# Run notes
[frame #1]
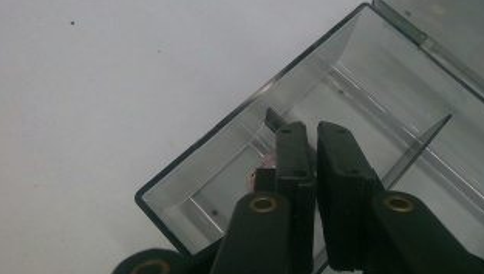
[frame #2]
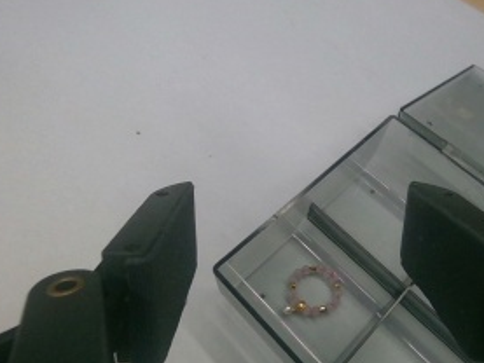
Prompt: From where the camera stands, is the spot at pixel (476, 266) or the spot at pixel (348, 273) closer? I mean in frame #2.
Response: spot at pixel (476, 266)

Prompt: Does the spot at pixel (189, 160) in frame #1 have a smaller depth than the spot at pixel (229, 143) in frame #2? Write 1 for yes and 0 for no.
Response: 1

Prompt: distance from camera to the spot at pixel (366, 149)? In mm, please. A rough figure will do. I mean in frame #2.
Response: 195

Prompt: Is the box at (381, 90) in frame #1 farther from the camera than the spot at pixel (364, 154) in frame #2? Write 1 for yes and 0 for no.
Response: 0

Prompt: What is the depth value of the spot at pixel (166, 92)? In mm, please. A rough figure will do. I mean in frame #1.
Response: 176

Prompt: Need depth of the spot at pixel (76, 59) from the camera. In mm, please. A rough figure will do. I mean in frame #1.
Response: 182

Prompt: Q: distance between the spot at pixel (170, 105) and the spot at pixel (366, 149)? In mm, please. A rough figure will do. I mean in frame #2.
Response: 132

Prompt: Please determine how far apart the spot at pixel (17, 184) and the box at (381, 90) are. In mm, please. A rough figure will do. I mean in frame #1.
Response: 180

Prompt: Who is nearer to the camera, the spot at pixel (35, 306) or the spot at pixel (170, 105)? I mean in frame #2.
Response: spot at pixel (35, 306)

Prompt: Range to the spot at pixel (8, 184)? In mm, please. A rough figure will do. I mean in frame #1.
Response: 159

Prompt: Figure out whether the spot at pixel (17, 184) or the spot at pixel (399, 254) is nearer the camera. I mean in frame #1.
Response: spot at pixel (399, 254)

